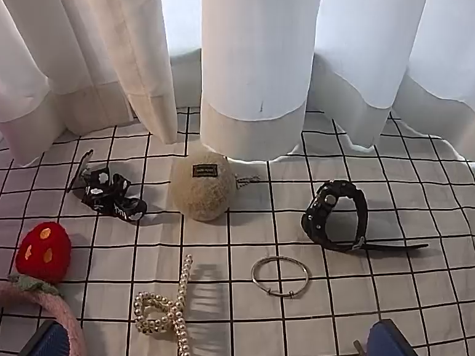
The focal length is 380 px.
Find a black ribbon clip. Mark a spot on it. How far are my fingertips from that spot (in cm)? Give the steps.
Where the fingertips would meet: pixel (221, 332), depth ~ 12.9 cm
Black ribbon clip: pixel (109, 194), depth ~ 37.6 cm
Forward = object depth - fingertip depth = 37.6 - 12.9 = 24.7 cm
Right of the fingertips ~ -11.2 cm
Down from the fingertips ~ -7.1 cm
Distance = sqrt(forward**2 + right**2 + down**2) = sqrt(24.7**2 + (-11.2)**2 + (-7.1)**2) = 28.0 cm
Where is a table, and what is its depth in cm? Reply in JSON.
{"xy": [463, 302], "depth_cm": 33.2}
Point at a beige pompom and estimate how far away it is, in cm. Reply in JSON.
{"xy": [205, 194], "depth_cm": 36.4}
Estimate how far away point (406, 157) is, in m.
0.435
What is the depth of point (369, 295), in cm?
34.4
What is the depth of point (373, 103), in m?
0.378
